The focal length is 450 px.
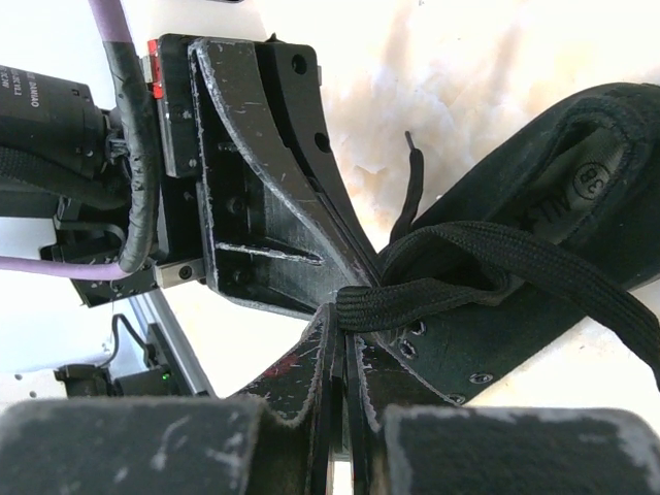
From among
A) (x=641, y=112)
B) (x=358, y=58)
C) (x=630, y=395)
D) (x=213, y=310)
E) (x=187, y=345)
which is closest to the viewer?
(x=641, y=112)

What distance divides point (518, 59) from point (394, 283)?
0.374ft

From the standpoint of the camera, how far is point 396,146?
0.242 metres

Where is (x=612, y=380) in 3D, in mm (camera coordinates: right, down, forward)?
(107, 50, 162)

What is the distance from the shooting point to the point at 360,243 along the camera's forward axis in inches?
6.30

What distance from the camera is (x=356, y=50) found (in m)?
0.260

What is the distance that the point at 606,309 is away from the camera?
4.03 inches

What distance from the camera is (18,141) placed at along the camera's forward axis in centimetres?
20.3

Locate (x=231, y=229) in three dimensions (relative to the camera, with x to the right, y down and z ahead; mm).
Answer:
(-40, -7, 185)

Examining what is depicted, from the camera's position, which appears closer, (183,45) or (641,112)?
(641,112)

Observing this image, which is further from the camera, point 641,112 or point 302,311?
point 302,311

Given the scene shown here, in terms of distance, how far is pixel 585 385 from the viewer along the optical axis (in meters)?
0.170

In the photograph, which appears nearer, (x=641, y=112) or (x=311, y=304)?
(x=641, y=112)

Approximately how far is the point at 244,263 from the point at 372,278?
0.065m

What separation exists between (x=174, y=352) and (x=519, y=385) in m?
0.463

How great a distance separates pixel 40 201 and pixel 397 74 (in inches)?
7.73

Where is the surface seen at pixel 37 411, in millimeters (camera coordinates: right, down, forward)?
(-22, 12, 34)

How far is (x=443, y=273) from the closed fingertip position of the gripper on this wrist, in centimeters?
3.5

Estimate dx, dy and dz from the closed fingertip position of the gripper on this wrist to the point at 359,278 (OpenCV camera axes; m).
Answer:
(0.005, -0.011, 0.001)

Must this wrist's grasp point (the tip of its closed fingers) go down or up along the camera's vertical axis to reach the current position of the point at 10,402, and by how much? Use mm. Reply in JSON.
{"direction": "down", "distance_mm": 118}

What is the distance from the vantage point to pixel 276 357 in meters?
0.370

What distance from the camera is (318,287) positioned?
166mm

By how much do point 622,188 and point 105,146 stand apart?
0.223 meters

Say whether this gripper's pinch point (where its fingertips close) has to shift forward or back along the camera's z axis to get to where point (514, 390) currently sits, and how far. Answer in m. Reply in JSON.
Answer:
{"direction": "forward", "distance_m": 0.047}

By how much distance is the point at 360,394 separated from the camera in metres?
0.078

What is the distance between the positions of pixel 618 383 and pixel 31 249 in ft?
1.002

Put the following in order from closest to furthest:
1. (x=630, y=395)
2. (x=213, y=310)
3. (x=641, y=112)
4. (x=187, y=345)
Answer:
(x=641, y=112), (x=630, y=395), (x=213, y=310), (x=187, y=345)
